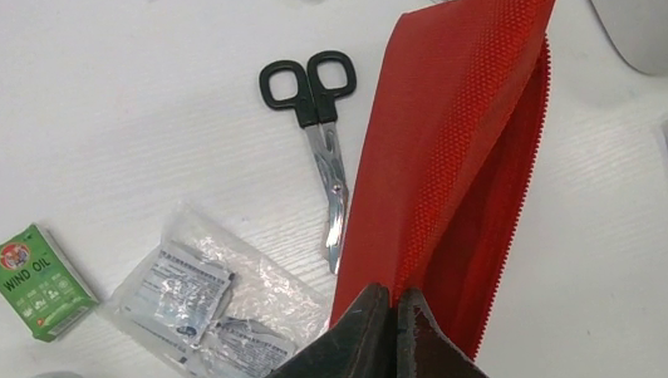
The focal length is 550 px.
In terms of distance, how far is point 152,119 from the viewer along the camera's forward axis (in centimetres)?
36.5

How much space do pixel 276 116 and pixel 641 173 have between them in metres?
0.254

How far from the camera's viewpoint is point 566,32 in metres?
0.382

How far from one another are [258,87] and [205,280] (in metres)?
0.128

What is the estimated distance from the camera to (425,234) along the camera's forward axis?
0.430 feet

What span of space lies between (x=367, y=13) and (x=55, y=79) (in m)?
0.201

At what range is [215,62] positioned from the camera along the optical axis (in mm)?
374

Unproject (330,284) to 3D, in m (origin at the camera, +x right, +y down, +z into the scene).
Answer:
(-0.001, 0.060, 0.341)

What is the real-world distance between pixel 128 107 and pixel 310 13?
0.132 m

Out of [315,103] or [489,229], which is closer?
[489,229]

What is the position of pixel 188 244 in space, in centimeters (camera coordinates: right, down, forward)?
(-8.6, 3.4, 34.3)

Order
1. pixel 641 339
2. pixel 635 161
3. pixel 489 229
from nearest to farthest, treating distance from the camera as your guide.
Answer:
1. pixel 489 229
2. pixel 641 339
3. pixel 635 161

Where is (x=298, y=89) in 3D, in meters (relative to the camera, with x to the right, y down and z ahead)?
(-0.022, -0.064, 0.367)

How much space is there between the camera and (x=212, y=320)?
331 millimetres

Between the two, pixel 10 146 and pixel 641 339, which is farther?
pixel 10 146

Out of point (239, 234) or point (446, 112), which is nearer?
point (446, 112)

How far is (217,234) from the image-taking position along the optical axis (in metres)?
0.345

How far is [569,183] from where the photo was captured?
1.171 feet

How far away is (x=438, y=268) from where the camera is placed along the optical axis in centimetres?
16.1

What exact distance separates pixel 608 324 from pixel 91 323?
32.4 centimetres

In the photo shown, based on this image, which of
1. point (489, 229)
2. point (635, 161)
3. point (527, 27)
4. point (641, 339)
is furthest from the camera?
point (635, 161)

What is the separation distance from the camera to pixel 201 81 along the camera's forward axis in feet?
1.216

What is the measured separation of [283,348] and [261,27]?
0.686 ft
